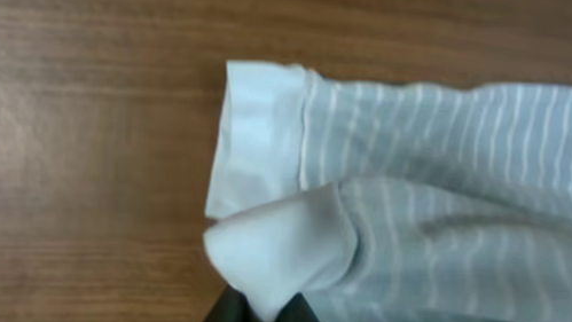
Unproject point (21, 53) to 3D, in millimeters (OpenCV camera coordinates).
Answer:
(-107, -44, 144)

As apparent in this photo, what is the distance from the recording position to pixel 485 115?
185 mm

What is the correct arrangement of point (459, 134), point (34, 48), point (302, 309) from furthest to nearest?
1. point (459, 134)
2. point (34, 48)
3. point (302, 309)

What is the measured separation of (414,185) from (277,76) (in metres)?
0.078

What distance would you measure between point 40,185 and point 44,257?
30 millimetres

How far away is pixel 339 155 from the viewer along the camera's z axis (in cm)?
16.1

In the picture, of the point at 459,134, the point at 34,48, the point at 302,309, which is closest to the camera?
the point at 302,309

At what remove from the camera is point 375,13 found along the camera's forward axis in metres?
0.176

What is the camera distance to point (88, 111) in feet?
0.492

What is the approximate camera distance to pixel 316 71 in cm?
17.1

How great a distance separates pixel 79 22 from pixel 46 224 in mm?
84

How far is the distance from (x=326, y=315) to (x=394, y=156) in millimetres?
75

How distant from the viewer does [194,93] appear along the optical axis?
6.27 inches

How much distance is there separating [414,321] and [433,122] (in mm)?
90

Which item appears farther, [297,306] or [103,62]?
[103,62]

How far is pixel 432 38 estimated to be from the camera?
0.600 feet

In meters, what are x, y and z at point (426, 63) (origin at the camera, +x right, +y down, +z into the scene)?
(0.067, -0.047, 0.183)

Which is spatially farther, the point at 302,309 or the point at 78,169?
the point at 78,169

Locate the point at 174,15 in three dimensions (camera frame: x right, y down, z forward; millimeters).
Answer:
(-47, -62, 156)

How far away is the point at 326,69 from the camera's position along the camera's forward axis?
172 millimetres

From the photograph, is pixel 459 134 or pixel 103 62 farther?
pixel 459 134

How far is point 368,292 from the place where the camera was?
0.516 ft

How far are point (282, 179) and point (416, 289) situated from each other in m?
0.075
